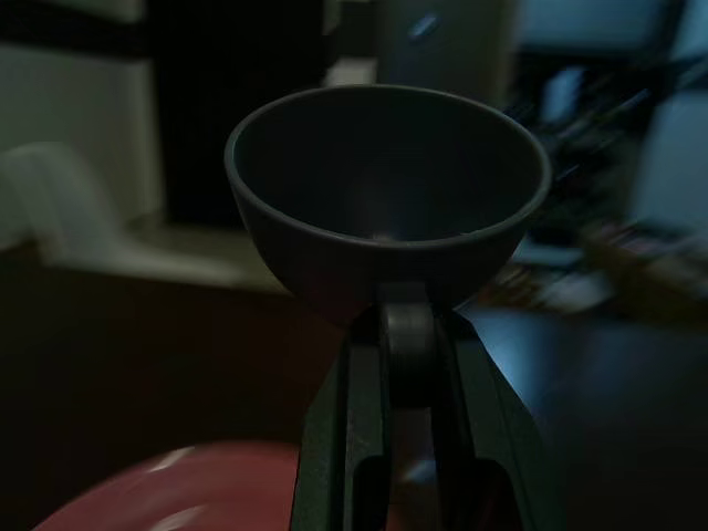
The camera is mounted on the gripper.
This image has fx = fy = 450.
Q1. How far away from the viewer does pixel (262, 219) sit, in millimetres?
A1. roughly 109 millimetres

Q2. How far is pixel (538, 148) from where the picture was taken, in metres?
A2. roughly 0.127 metres

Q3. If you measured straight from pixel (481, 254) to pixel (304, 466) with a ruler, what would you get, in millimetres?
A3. roughly 63 millimetres

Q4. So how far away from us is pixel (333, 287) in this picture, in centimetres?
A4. roughly 11.5 centimetres

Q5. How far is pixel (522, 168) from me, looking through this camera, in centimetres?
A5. roughly 13.3 centimetres

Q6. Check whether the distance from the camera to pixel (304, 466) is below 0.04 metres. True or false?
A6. false

